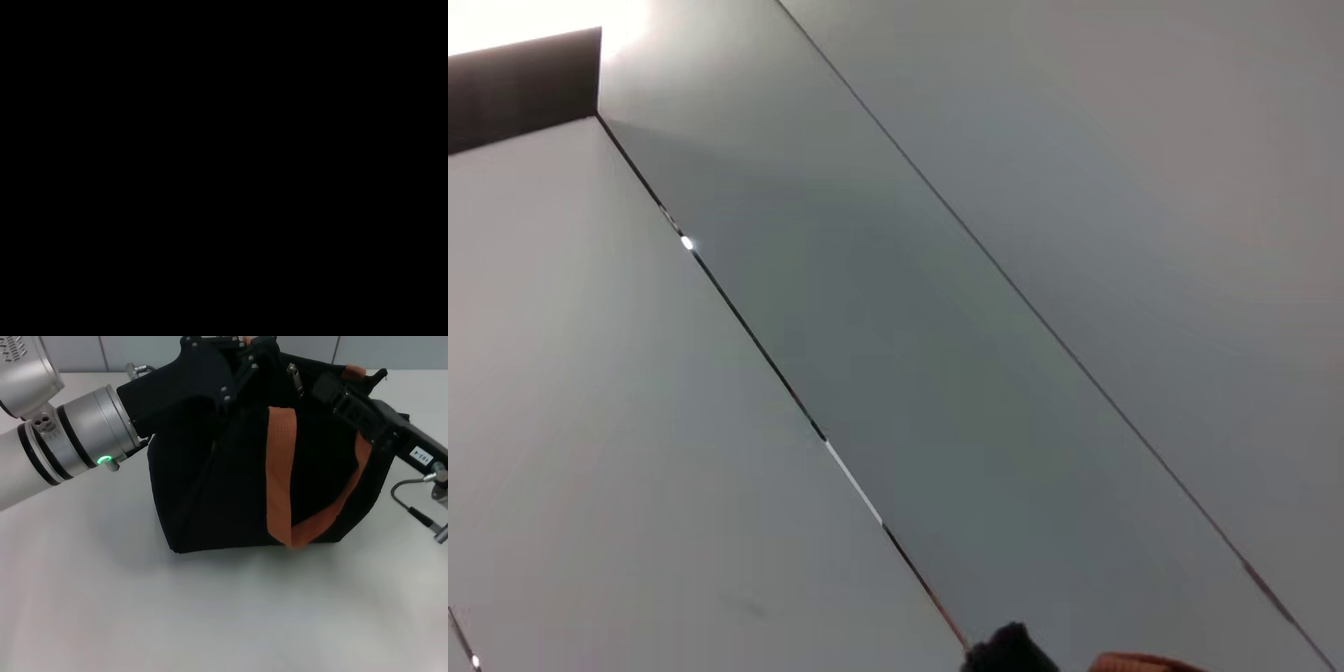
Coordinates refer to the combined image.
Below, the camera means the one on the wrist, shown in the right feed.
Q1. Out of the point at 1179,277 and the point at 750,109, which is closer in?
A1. the point at 1179,277

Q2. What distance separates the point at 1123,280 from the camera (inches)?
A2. 21.8 inches

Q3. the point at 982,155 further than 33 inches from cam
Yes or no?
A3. no

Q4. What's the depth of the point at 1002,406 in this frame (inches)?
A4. 27.5 inches

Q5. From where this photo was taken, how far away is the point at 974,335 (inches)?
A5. 27.2 inches

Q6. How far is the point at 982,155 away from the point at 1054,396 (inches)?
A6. 7.4 inches

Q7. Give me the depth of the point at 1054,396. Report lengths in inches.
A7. 25.4 inches

